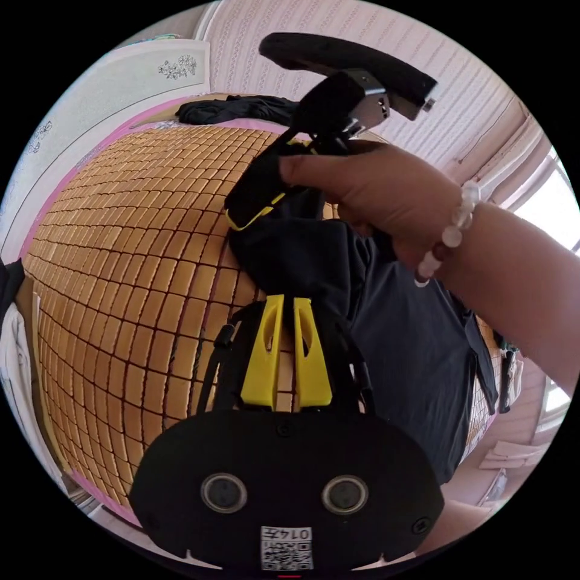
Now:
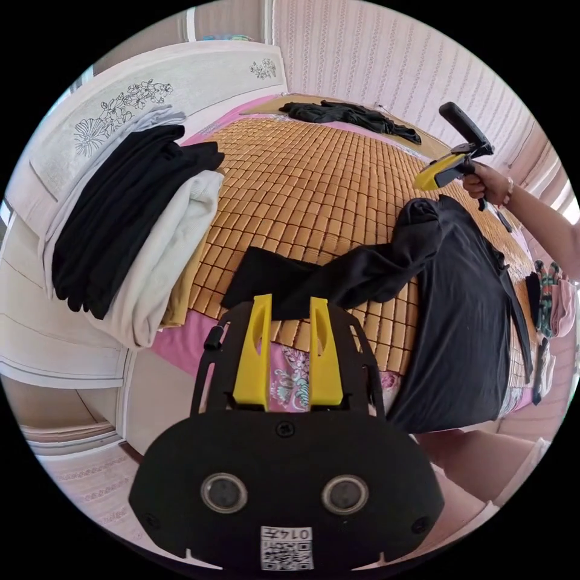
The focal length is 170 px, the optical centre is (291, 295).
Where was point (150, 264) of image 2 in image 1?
out of view
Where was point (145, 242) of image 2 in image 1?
out of view
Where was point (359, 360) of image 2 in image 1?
on the gripper
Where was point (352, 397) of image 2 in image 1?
on the gripper
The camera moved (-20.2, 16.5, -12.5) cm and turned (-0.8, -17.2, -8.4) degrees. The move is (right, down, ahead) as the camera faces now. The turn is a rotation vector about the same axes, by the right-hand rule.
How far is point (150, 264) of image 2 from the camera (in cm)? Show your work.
In image 1: out of view, so can't triangulate
Depth ~ 15.9 cm
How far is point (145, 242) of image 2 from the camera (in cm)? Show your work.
In image 1: out of view, so can't triangulate
Depth ~ 16.3 cm
